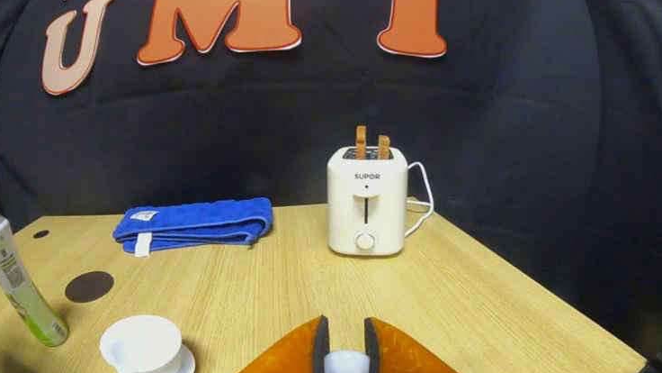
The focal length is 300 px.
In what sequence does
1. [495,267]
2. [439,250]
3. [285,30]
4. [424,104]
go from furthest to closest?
1. [424,104]
2. [285,30]
3. [439,250]
4. [495,267]

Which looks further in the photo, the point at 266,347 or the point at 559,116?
the point at 559,116

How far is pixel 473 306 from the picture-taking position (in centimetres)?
30.6

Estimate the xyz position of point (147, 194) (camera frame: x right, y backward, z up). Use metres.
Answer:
(-0.472, -0.635, -0.019)

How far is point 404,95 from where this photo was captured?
0.653m

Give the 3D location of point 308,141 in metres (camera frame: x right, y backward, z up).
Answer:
(-0.054, -0.666, 0.118)

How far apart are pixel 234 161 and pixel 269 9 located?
1.348 feet

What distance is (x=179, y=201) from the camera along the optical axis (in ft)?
2.170

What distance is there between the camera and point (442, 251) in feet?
1.545

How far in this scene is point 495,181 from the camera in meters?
0.720

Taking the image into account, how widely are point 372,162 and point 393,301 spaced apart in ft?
0.767

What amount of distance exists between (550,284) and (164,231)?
1032 mm

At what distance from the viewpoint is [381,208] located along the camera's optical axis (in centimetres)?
44.1

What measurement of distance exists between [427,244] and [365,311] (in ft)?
0.768

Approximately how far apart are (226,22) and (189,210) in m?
0.496

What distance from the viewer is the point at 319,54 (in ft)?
1.923

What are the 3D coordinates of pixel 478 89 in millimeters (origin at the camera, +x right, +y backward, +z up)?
(395, -666, 299)

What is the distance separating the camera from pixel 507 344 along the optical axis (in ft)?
0.735

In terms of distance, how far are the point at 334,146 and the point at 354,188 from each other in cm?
27.0

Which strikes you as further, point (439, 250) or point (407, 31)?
point (407, 31)

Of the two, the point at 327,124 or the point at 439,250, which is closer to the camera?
the point at 439,250

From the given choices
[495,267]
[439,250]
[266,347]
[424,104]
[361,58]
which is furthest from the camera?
[424,104]

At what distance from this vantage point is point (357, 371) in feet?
0.314
